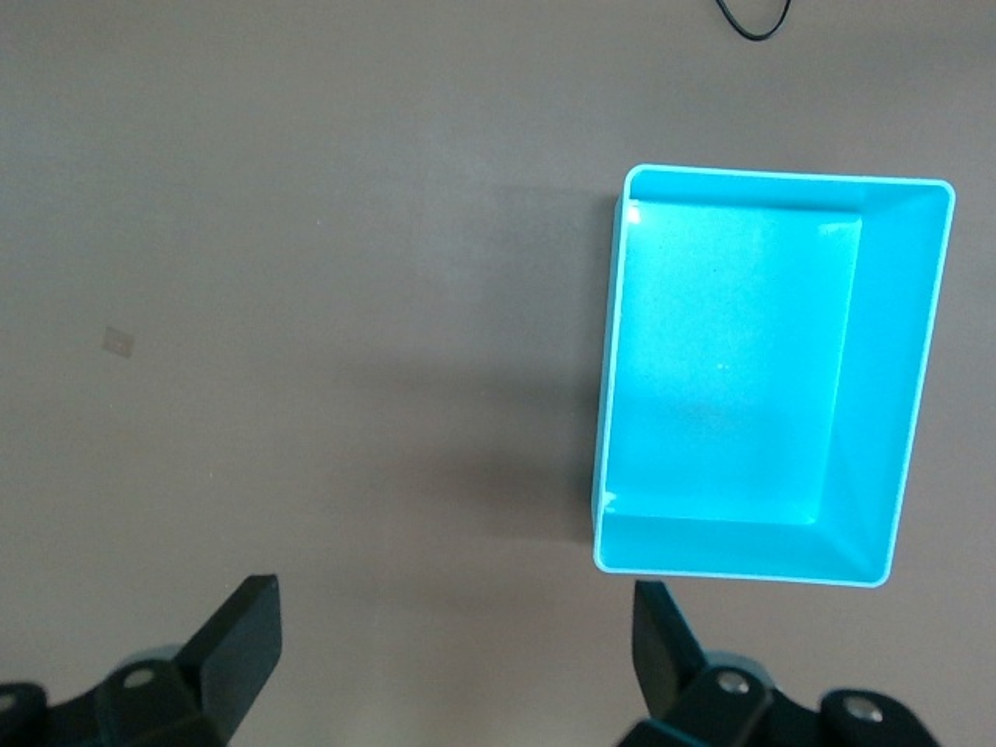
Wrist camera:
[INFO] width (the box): 25 cm
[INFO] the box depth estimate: 47 cm
